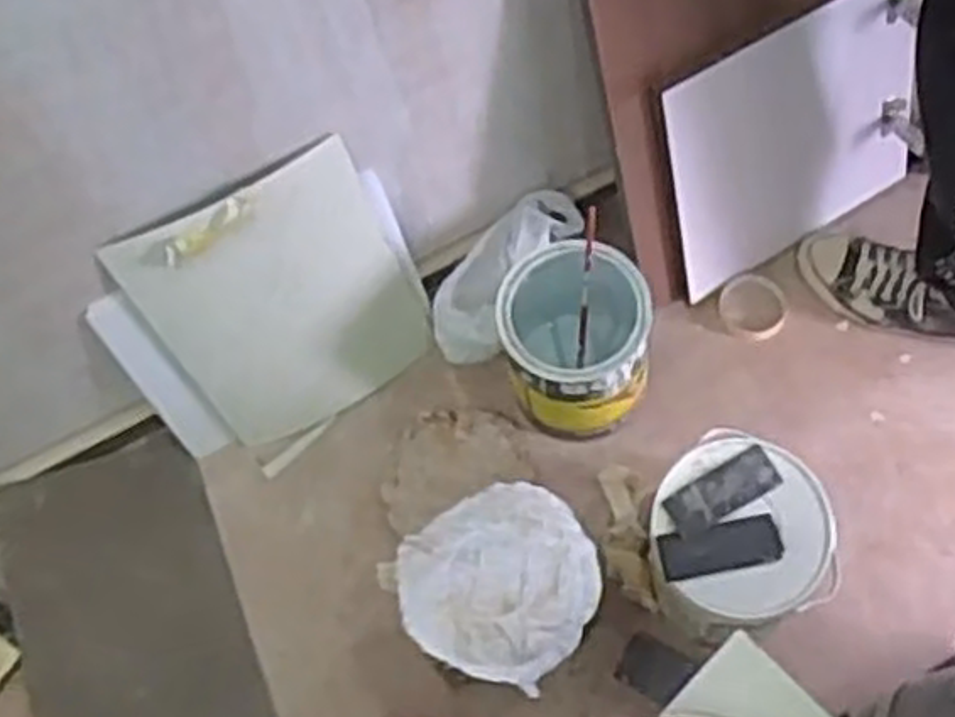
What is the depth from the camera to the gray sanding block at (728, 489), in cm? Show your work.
Edge pixels: (669, 523), (772, 461)
Physical span across the line of sight ≈ 11.4 cm
Apparent span = √((772 − 669)² + (523 − 461)²) = 120 px
Focal length ≈ 1170 px
Distance from the camera = focal length × physical span / apparent span = 1170 × 11.4 / 120 = 111.2 cm
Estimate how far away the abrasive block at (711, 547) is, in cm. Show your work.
Edge pixels: (658, 560), (780, 535)
Physical span across the line of sight ≈ 11.6 cm
Apparent span = √((780 − 658)² + (560 − 535)²) = 125 px
Distance from the camera = focal length × physical span / apparent span = 1170 × 11.6 / 125 = 108.6 cm
